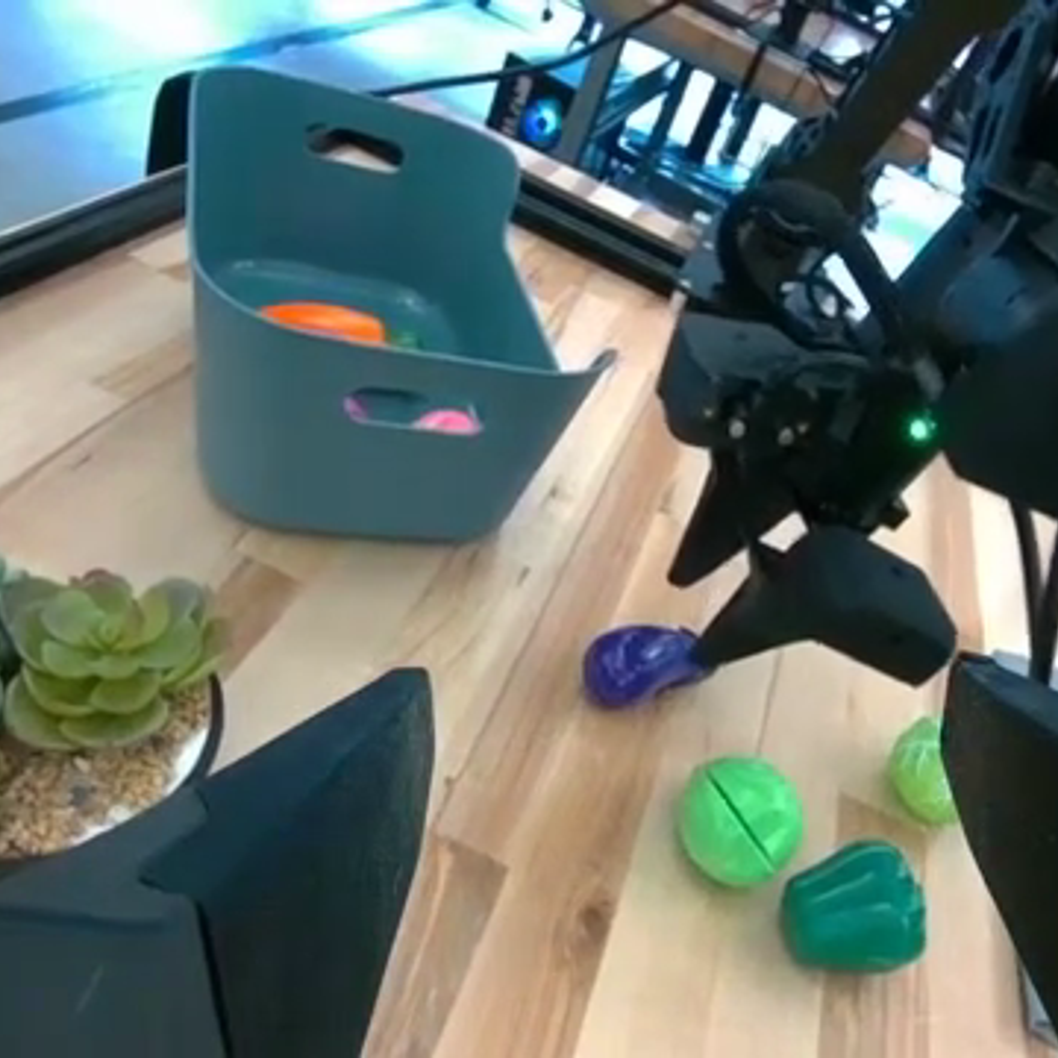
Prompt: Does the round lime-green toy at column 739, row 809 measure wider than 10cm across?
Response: Nope

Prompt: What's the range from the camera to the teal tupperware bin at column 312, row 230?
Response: ~59.4cm

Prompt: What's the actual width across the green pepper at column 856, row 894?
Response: ~5.3cm

